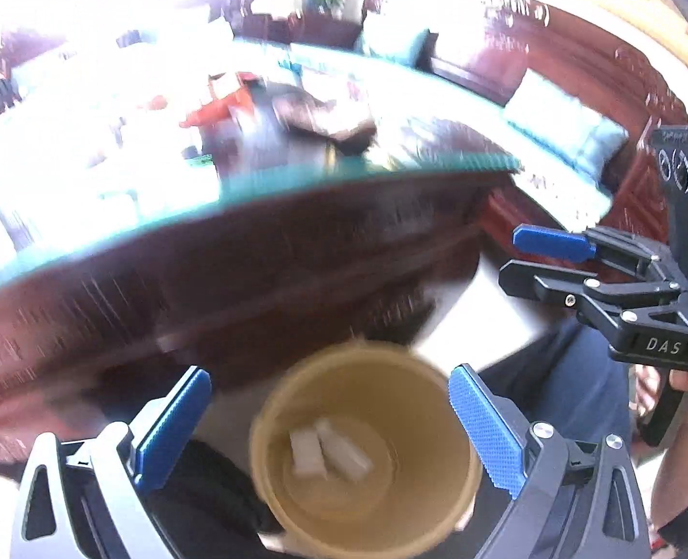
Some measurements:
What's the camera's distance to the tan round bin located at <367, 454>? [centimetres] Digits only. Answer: 48.1
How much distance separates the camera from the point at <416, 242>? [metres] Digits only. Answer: 0.340
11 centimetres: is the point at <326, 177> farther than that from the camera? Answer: yes
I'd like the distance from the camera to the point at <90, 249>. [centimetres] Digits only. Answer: 11.1
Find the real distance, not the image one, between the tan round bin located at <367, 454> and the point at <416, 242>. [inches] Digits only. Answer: 15.5
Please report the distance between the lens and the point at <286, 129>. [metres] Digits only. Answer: 0.205
